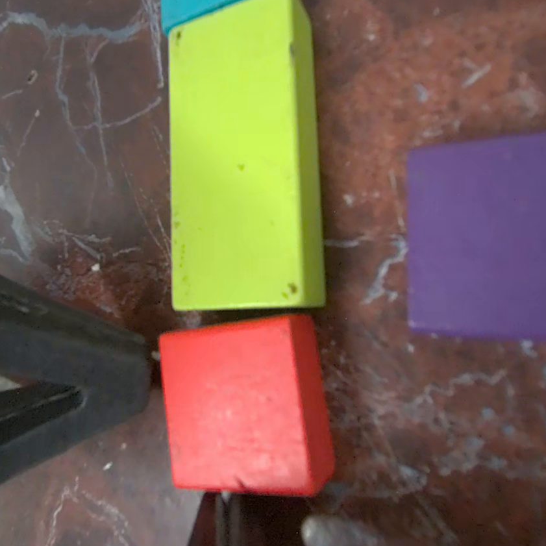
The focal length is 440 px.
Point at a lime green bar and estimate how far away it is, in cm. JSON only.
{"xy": [245, 170], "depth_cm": 8.8}
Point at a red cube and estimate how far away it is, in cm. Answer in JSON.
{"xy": [240, 373], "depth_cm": 8.4}
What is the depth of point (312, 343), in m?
0.087
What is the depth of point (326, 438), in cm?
8.5
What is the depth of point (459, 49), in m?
0.084
